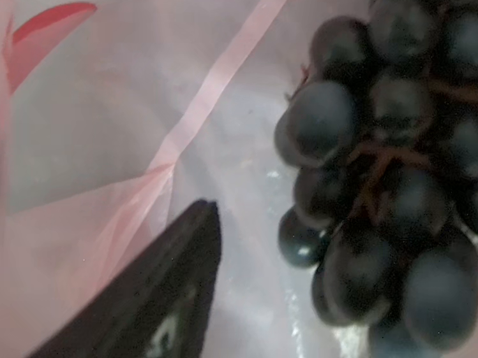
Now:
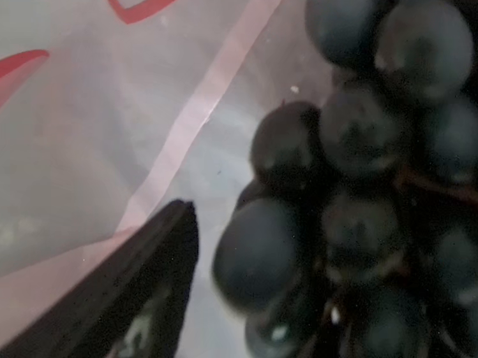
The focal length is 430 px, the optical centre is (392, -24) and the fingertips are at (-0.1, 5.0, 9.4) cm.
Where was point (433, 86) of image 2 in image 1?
out of view
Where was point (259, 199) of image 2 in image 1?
[319, 80]
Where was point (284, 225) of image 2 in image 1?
[341, 96]
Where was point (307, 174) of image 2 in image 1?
[357, 63]
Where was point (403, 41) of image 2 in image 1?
out of view
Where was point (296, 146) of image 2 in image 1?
[348, 44]
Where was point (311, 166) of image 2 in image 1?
[360, 56]
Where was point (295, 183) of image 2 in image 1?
[348, 69]
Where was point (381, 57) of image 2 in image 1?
out of view
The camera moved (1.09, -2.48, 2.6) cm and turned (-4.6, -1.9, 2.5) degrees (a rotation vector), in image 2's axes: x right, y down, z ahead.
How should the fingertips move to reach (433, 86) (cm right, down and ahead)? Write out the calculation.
Same point in image 1: out of view, so can't triangulate
Depth by eye ≈ 7.6 cm
Right of the camera ≈ 0.7 cm
Down from the camera ≈ 1.8 cm
From the fingertips = (right, down, depth) - fingertips = (0.7, 1.8, 7.6) - (-0.1, 5.0, 9.4) = (0.8, -3.2, -1.8) cm
Would the fingertips close on that exact spot? no
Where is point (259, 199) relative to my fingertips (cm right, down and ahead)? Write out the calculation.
Same point in image 1: (319, 80)
Lens distortion: small
With the camera's turn undone = (319, 80) rotated by (4.6, 1.9, -2.5) degrees = (338, 46)
Parallax in y = 46 - 199 = -153 px
Pixels from centre = 46 - (-24) = 70 px
Depth = (focal length × move down - pixels from centre × move ahead) / parallax = (430 × (-2.48) - 70 × 2.6) / (-153) = (-1066.4 - 182) / (-153) = -1248.4 / (-153) = 8.2 cm
Right of the camera ≈ -2.5 cm
Down from the camera ≈ 4.0 cm
From the fingertips = (right, down, depth) - fingertips = (-2.5, 4.0, 8.2) - (-0.1, 5.0, 9.4) = (-2.4, -1.0, -1.2) cm
Would the fingertips close on that exact spot? maybe
